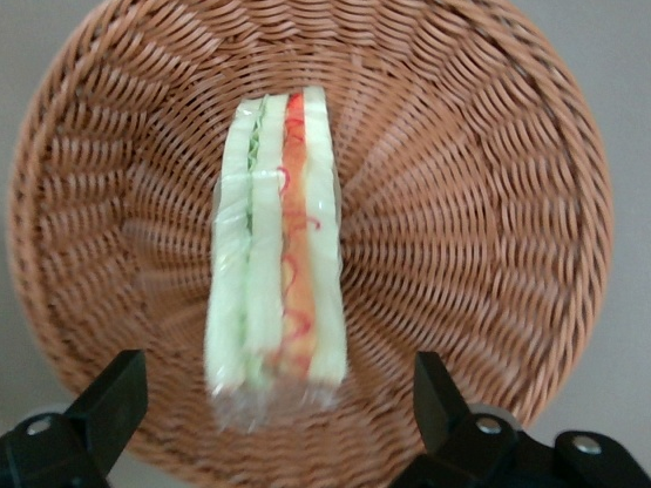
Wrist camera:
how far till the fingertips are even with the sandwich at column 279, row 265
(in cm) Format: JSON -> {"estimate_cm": 1.0}
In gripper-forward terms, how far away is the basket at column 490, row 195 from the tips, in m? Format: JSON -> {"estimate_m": 0.098}
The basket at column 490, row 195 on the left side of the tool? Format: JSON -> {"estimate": false}
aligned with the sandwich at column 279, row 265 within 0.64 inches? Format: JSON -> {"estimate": false}
